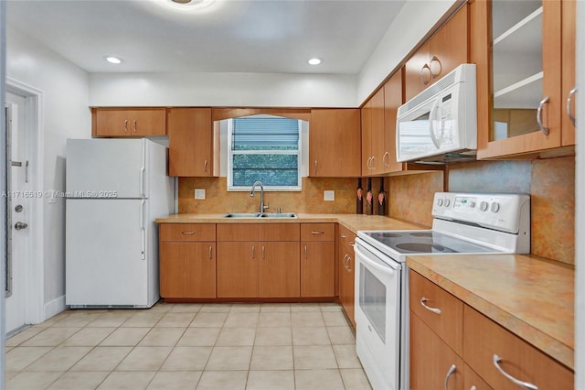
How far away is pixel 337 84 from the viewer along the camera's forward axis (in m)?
3.37

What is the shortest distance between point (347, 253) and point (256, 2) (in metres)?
2.01

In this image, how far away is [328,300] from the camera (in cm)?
312

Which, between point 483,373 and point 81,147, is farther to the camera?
point 81,147

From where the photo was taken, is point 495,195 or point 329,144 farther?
point 329,144

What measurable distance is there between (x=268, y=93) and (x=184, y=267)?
2045 mm

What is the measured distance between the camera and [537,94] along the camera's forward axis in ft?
3.48

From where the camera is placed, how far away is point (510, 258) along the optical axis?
4.33ft

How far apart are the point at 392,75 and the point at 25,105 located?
10.2 feet

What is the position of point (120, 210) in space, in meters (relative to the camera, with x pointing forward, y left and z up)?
(2.89, 1.64, -0.14)

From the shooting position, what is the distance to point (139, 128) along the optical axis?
3354mm

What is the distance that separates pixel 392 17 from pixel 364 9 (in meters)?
0.25

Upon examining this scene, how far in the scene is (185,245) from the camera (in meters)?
3.04

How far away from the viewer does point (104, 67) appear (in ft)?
10.4

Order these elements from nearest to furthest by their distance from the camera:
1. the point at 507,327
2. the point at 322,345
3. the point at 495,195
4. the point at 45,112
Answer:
the point at 507,327
the point at 495,195
the point at 322,345
the point at 45,112

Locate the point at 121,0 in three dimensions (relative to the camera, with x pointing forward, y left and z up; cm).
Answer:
(208, 117, 133)

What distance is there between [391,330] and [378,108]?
1.91 m

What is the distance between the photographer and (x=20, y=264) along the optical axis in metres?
2.63

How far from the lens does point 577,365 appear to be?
50cm

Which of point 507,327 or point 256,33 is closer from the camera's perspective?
point 507,327

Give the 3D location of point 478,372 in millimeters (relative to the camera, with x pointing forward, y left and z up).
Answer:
(886, -542, -516)

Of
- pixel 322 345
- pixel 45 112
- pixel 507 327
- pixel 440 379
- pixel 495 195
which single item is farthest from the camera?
pixel 45 112

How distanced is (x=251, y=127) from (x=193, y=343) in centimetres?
240
